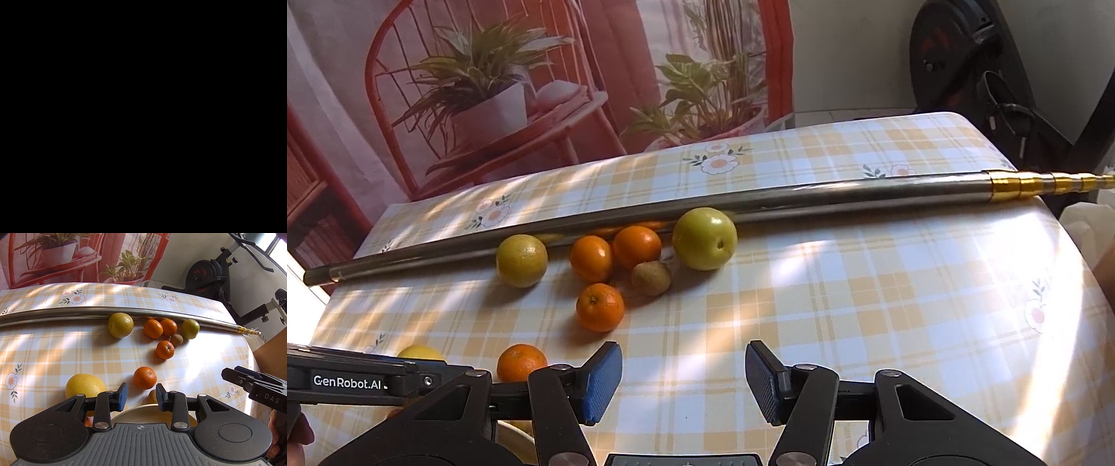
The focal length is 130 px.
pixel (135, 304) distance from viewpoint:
0.319 meters
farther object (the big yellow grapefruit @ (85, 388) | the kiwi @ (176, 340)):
the kiwi
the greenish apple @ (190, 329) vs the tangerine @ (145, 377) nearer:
the tangerine
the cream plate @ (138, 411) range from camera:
0.178 meters
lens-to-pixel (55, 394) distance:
0.172 meters
